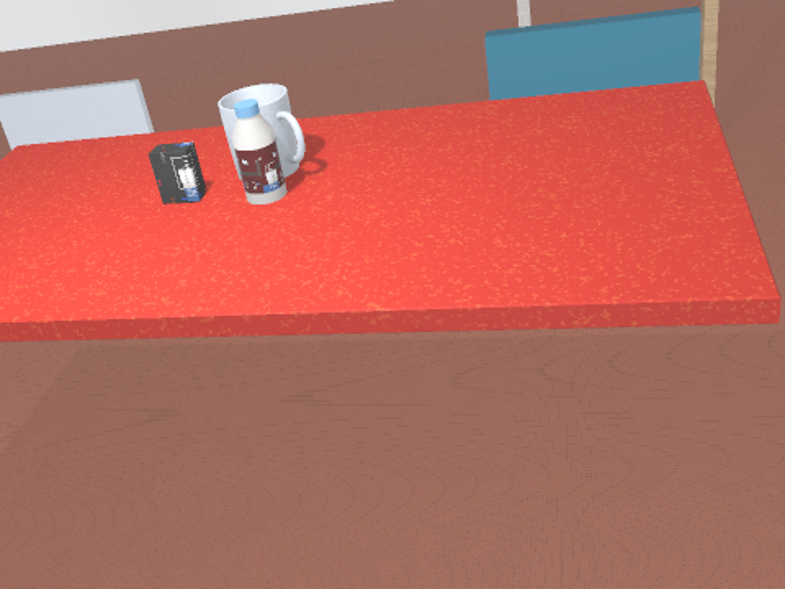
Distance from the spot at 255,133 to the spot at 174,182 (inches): 6
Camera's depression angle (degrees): 32
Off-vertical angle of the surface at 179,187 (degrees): 0
